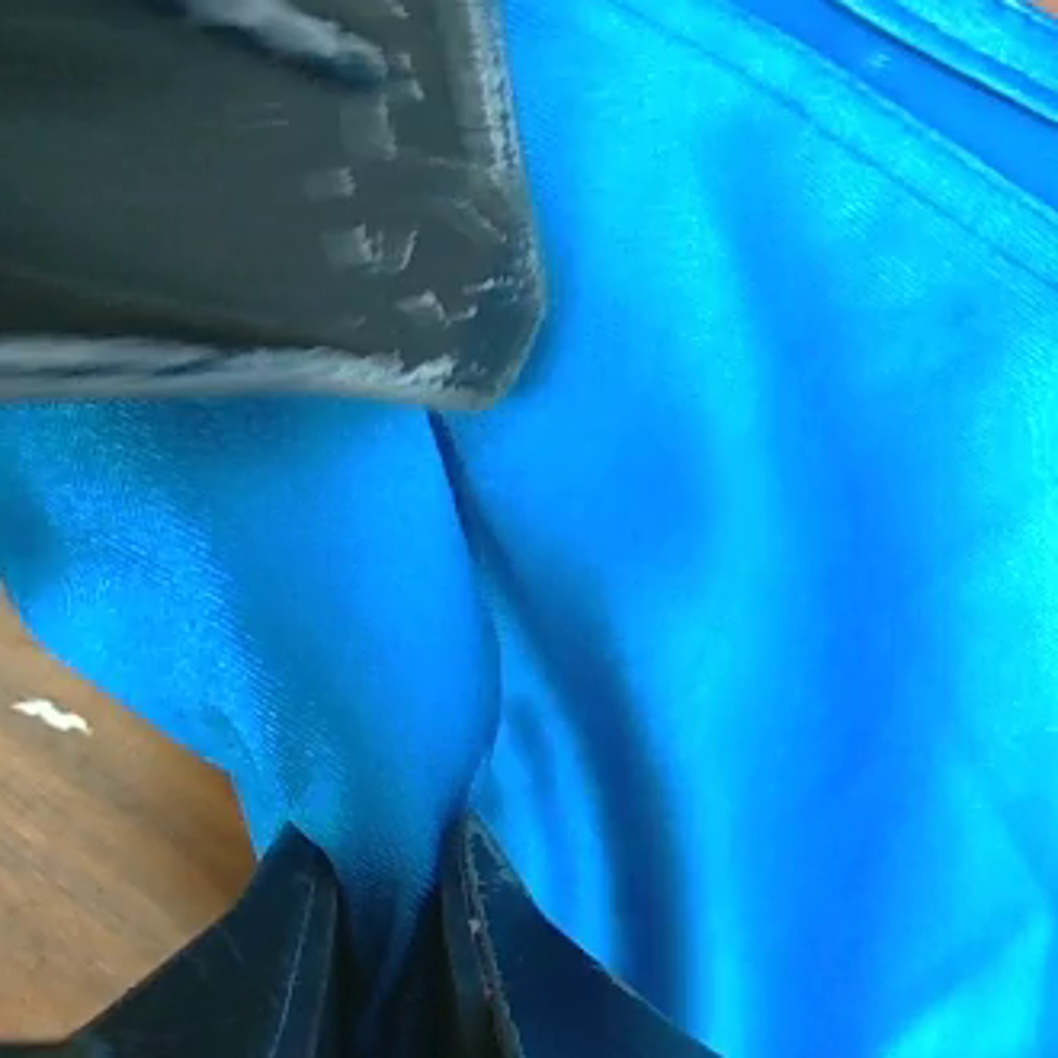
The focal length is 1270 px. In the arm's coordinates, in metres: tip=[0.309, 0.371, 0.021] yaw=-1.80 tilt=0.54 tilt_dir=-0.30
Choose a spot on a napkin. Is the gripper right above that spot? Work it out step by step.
Napkin: at (864, 537)
Going straight down, the gripper lands at: (390, 812)
Offset right in the picture ≈ 0.055 m
Offset up in the picture ≈ 0.034 m
Picture right, in the arm's axes = (cos(yaw), sin(yaw)) = (cos(-1.80), sin(-1.80)) = (-0.227, -0.974)
Picture up, in the arm's axes = (-sin(yaw), cos(yaw)) = (0.974, -0.227)
Move = offset right · picture right + offset up · picture up = 0.055 · (-0.227, -0.974) + 0.034 · (0.974, -0.227) = (0.021, -0.061) m
Target = tip + move = (0.309, 0.371) + (0.021, -0.061) = (0.330, 0.310) m
Distance to move = √(0.021² + (-0.061)²) = 0.065 m
Lined up (within 0.02 m)? 0.065 ≥ 0.02, so no
